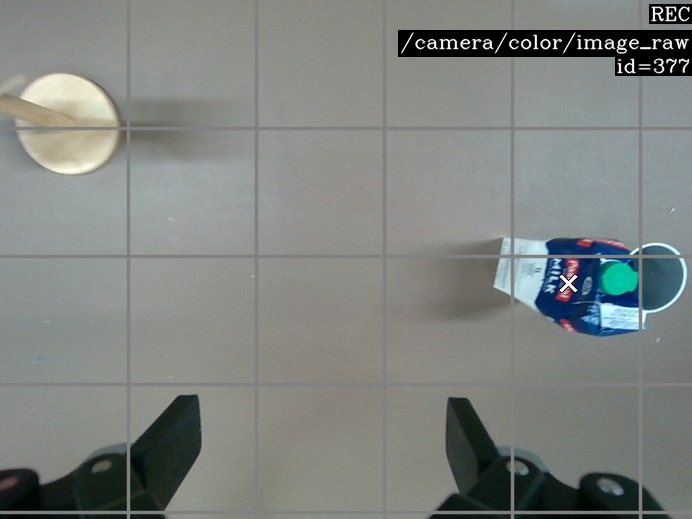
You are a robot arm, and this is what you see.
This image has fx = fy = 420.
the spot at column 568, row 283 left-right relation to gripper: Right.
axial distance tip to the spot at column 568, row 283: 0.262 metres.
